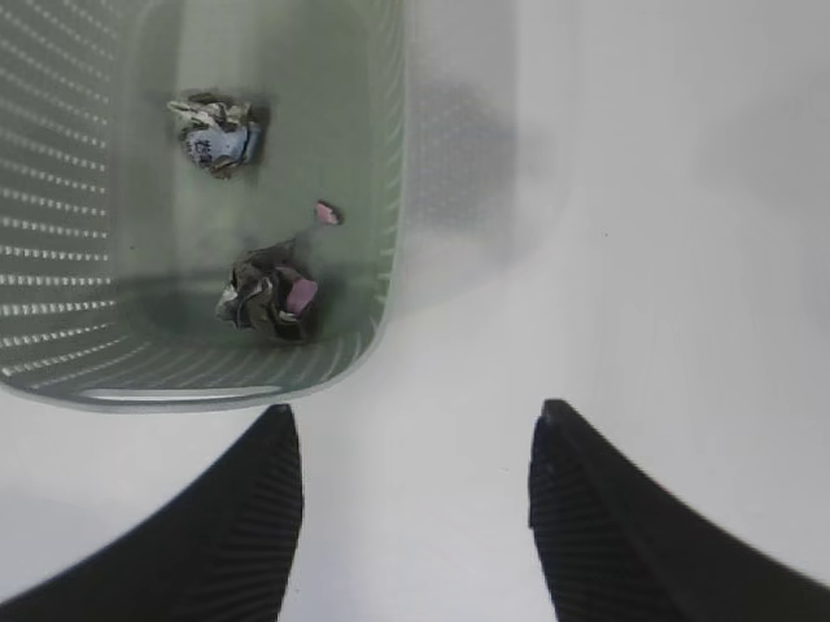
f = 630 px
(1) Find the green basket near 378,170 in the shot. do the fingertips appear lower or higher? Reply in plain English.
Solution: In the shot, the fingertips appear lower than the green basket near 378,170.
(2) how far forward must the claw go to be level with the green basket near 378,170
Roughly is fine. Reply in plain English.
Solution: 8in in the pointing direction.
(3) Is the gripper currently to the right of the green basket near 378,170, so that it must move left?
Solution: Yes
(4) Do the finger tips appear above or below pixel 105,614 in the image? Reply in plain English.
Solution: The finger tips appear above pixel 105,614 in the image.
